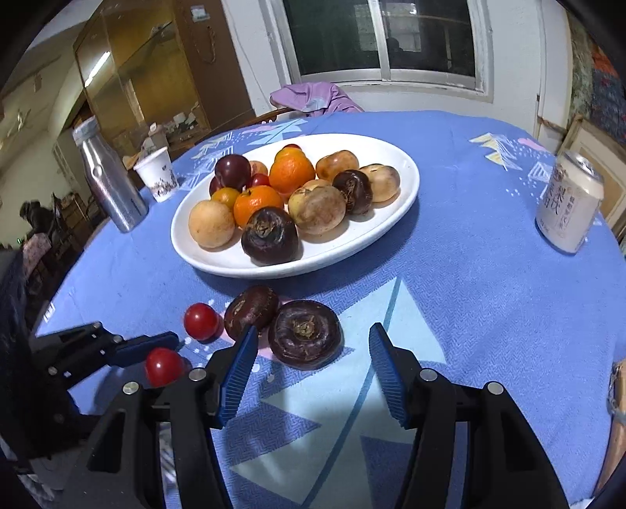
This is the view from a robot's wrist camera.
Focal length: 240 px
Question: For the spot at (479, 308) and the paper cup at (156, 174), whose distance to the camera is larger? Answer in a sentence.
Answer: Of the spot at (479, 308) and the paper cup at (156, 174), the camera is farther from the paper cup at (156, 174).

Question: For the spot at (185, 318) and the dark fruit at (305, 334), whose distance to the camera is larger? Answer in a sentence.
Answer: Of the spot at (185, 318) and the dark fruit at (305, 334), the camera is farther from the spot at (185, 318).

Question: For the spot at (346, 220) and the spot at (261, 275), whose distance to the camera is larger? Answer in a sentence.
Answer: Of the spot at (346, 220) and the spot at (261, 275), the camera is farther from the spot at (346, 220).

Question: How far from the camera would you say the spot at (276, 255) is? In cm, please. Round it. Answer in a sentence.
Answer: Measured from the camera, the spot at (276, 255) is 17 cm away.

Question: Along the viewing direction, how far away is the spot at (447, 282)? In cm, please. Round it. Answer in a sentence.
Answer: In camera coordinates, the spot at (447, 282) has a depth of 16 cm.

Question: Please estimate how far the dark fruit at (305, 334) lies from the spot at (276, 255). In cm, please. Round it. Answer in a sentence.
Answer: Measured in 3D, the distance from the dark fruit at (305, 334) to the spot at (276, 255) is 6 cm.

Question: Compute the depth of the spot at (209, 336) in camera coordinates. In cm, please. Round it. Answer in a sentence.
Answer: Along the camera's viewing axis, the spot at (209, 336) is 16 cm out.

